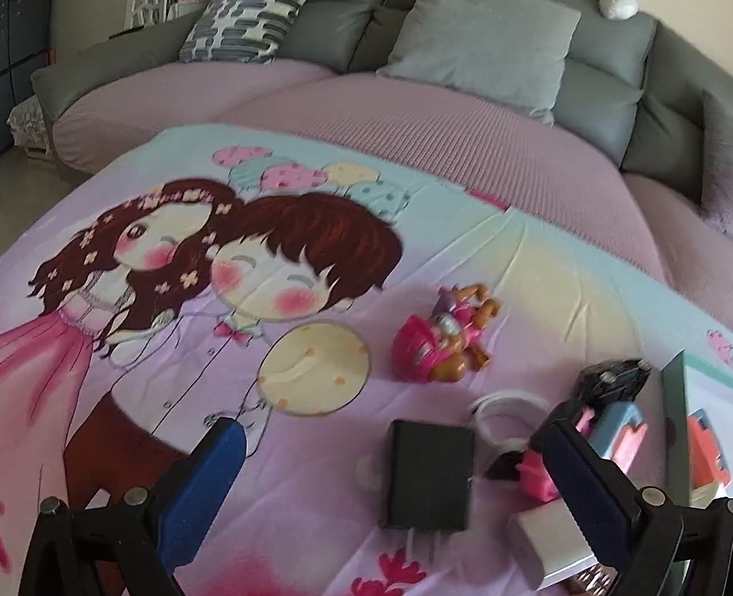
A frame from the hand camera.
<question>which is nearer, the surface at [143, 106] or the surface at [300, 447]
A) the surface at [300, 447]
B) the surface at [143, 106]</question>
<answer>A</answer>
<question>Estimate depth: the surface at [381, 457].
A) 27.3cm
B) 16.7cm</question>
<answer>B</answer>
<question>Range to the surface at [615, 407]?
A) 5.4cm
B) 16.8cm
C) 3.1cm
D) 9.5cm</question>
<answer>B</answer>
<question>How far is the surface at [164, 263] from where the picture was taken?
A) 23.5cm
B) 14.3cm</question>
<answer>A</answer>
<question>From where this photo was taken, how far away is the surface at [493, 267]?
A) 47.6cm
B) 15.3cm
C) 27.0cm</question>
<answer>C</answer>
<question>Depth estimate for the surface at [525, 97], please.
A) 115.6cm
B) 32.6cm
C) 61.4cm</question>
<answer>C</answer>
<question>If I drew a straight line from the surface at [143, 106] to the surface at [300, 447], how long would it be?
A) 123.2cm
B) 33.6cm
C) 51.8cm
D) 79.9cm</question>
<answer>D</answer>
